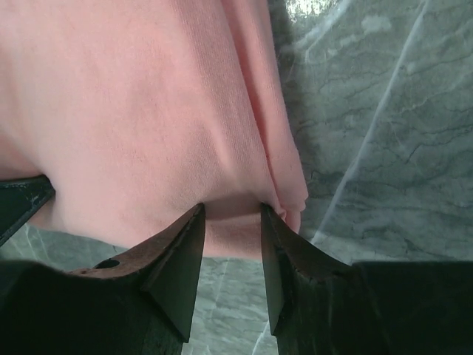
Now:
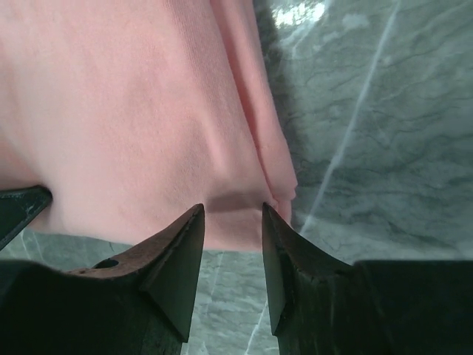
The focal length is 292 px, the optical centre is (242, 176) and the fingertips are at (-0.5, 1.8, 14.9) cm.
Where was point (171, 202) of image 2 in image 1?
[176, 208]
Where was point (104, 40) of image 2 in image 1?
[105, 38]
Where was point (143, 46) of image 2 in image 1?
[148, 48]
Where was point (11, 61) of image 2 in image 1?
[8, 55]
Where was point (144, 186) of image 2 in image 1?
[148, 192]
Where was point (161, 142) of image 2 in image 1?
[166, 149]
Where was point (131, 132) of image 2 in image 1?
[135, 138]
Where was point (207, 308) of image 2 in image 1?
[211, 313]
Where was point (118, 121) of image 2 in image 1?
[121, 125]
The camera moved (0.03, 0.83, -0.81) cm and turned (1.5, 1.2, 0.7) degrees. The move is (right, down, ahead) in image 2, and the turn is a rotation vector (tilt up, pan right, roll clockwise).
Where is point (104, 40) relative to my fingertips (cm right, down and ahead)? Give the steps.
In image 1: (105, 38)
Lens distortion: small
Without the rotation = (105, 38) rotated by (-1.5, -1.2, -0.7) degrees = (98, 48)
Parallax in y = 48 - 40 = 8 px, too small to triangulate
Estimated depth ≈ 14.1 cm
Right of the camera = (x - centre x) × depth / focal length = (104 - 242) × 14.1 / 292 = -6.7 cm
Down from the camera = (y - centre y) × depth / focal length = (40 - 176) × 14.1 / 292 = -6.6 cm
From the fingertips = (right, down, depth) - fingertips = (-6.7, -6.6, 14.1) - (-0.5, 1.8, 14.9) = (-6.2, -8.4, -0.8) cm
Between the fingers? no
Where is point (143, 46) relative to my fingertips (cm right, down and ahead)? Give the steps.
In image 1: (148, 48)
Lens distortion: small
Without the rotation = (148, 48) rotated by (-1.5, -1.2, -0.7) degrees = (141, 57)
Parallax in y = 57 - 46 = 11 px
Pixels from centre = 57 - 176 = -119 px
Depth = (focal length × move down - pixels from centre × move ahead) / parallax = (292 × 0.83 - (-119) × (-0.81)) / 11 = (242.36 - 96.39) / 11 = 145.97 / 11 = 13.3 cm
Right of the camera = (x - centre x) × depth / focal length = (143 - 242) × 13.3 / 292 = -4.5 cm
Down from the camera = (y - centre y) × depth / focal length = (46 - 176) × 13.3 / 292 = -5.9 cm
From the fingertips = (right, down, depth) - fingertips = (-4.5, -5.9, 13.3) - (-0.5, 1.8, 14.9) = (-4.0, -7.7, -1.6) cm
Between the fingers? no
